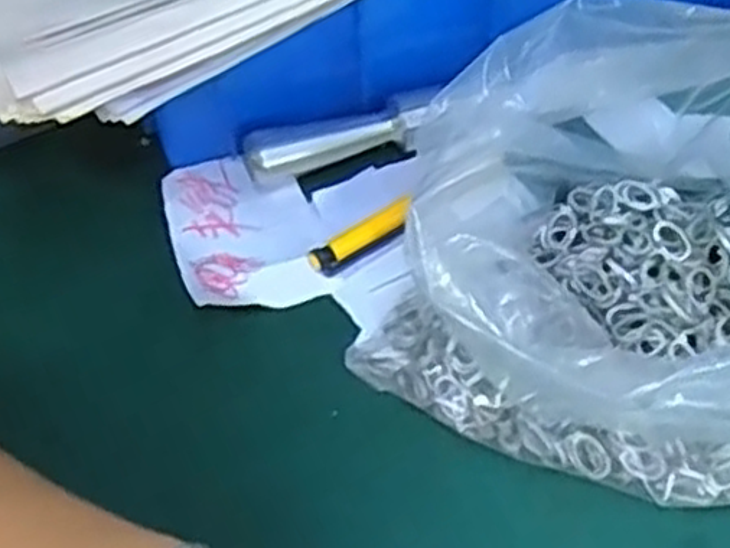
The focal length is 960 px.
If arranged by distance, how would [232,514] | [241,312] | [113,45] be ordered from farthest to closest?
[241,312], [232,514], [113,45]

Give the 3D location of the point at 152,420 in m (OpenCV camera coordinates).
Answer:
(-0.069, 0.047, 0.323)

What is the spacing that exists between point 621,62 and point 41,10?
187 millimetres

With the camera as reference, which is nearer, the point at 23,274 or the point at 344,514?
the point at 344,514

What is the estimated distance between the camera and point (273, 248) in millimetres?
358

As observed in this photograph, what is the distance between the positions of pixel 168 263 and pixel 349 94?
3.82 inches

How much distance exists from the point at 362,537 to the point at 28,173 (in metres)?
0.195

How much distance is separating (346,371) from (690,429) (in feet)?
0.368

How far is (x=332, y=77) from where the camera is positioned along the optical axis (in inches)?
14.71

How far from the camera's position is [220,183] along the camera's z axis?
14.71 inches

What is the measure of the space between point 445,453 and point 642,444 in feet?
0.205

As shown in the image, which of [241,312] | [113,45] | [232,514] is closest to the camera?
[113,45]

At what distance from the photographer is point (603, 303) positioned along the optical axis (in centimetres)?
30.9

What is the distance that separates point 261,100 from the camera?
37.6 cm

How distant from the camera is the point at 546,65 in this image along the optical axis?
0.319 metres

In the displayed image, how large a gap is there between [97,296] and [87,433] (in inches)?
1.96

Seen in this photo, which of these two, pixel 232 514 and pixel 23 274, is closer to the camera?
pixel 232 514

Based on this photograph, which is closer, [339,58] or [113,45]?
[113,45]

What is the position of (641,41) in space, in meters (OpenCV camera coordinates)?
(0.090, -0.076, 0.307)

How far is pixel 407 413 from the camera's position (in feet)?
1.047

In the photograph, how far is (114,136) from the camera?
385 mm

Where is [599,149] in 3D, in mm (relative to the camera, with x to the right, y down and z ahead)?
(85, -45, 342)

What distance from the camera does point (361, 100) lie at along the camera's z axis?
0.382 meters
